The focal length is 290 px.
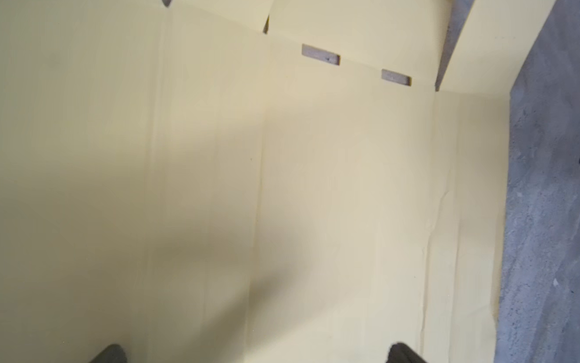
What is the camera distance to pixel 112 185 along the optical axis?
0.10m

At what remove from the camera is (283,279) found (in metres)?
0.13

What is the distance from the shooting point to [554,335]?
0.812ft

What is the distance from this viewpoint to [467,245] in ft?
0.63

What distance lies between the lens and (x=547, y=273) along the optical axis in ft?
0.79

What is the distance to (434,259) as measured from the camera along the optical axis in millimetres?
176

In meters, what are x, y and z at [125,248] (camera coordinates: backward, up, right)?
(-0.097, -0.022, -0.058)

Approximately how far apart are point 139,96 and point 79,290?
0.07 m

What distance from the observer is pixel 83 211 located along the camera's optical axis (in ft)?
0.30

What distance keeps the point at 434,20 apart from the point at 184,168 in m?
0.15

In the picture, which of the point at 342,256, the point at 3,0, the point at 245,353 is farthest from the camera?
the point at 342,256

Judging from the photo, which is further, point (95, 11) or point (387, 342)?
point (387, 342)

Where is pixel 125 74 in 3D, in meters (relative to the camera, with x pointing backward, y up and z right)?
(-0.097, 0.034, -0.057)

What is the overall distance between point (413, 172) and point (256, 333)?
0.11m

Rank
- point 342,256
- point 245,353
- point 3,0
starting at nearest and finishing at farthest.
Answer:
1. point 3,0
2. point 245,353
3. point 342,256

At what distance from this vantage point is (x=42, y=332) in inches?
3.35

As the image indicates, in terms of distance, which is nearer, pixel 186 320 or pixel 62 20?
pixel 62 20

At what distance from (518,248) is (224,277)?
20.9 centimetres

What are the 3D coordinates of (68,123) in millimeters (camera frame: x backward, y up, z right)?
(-88, 18, -72)

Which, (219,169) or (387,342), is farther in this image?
(387,342)

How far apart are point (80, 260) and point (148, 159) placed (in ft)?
0.13

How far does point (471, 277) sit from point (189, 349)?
0.17 metres

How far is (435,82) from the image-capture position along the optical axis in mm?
175
